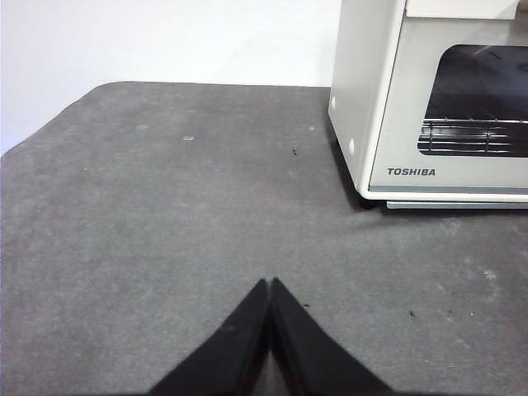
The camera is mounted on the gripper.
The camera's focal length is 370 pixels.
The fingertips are 12.2 centimeters off the table.
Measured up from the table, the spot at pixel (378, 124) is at 9.9 centimeters.
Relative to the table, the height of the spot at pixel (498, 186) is 4.1 centimeters.
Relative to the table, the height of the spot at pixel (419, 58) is 15.1 centimeters.
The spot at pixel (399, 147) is 7.9 centimeters above the table.
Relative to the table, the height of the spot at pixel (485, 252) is 0.0 centimeters.
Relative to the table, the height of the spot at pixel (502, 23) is 17.7 centimeters.
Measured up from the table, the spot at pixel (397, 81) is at 13.5 centimeters.
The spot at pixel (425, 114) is 10.8 centimeters above the table.
